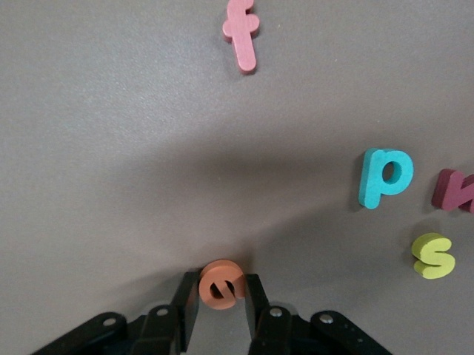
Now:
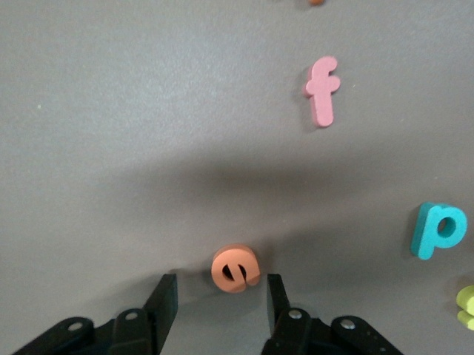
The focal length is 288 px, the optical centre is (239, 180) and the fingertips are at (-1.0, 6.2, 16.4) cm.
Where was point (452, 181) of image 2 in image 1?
[395, 123]
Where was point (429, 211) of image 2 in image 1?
[372, 156]
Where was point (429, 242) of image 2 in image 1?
[374, 189]
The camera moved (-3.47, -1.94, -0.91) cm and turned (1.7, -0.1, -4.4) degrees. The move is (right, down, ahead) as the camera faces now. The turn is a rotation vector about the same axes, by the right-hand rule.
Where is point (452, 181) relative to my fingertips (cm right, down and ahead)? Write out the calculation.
In image 1: (395, 123)
Lens distortion: small
With the camera's turn undone = (395, 123) rotated by (-1.7, 0.1, 4.4) degrees = (398, 144)
Shift in x = 398 - 452 = -54 px
Pixels from centre = 398 - 239 = 159 px
Depth = (focal length · move right - pixels from centre · move ahead) / shift = (288 · (-3.47) - 159 · (-0.91)) / (-54) = (-999.36 - (-144.69)) / (-54) = -854.67 / (-54) = 15.8 cm
Right of the camera = (x - centre x) · depth / focal length = (452 - 239) · 15.8 / 288 = 11.7 cm
Down from the camera = (y - centre y) · depth / focal length = (181 - 180) · 15.8 / 288 = 0.1 cm
From the fingertips = (right, down, depth) - fingertips = (11.7, 0.1, 15.8) - (-1.0, 6.2, 16.4) = (12.7, -6.1, -0.6) cm
Would the fingertips close on that exact spot? no
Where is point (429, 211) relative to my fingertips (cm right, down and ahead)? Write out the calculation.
In image 1: (372, 156)
Lens distortion: small
With the camera's turn undone = (372, 156) rotated by (-1.7, 0.1, 4.4) degrees = (374, 175)
Shift in x = 374 - 429 = -55 px
Pixels from centre = 374 - 239 = 135 px
Depth = (focal length · move right - pixels from centre · move ahead) / shift = (288 · (-3.47) - 135 · (-0.91)) / (-55) = (-999.36 - (-122.85)) / (-55) = -876.51 / (-55) = 15.9 cm
Right of the camera ≈ 10.7 cm
Down from the camera ≈ 1.7 cm
From the fingertips = (right, down, depth) - fingertips = (10.7, 1.7, 15.9) - (-1.0, 6.2, 16.4) = (11.7, -4.5, -0.5) cm
Would the fingertips close on that exact spot? no
